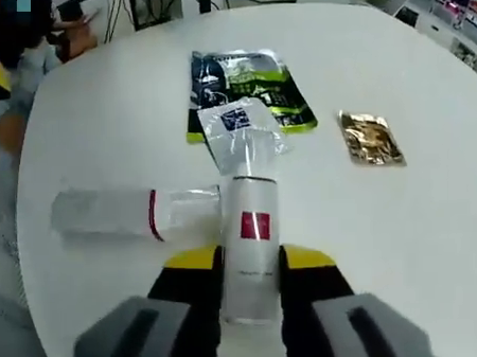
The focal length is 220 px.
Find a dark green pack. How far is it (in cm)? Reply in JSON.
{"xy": [248, 86], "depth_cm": 23.3}
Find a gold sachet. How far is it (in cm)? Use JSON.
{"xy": [372, 139], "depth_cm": 19.6}
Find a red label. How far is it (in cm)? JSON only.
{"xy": [254, 225], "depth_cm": 11.0}
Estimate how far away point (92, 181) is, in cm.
15.0
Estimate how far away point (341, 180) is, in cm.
16.5
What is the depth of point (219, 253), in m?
0.101
